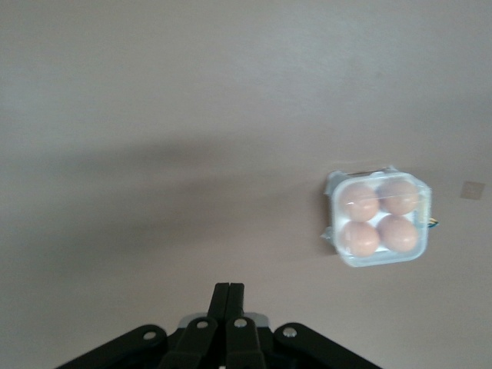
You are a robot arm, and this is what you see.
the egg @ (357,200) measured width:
42 millimetres
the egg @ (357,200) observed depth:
328 millimetres
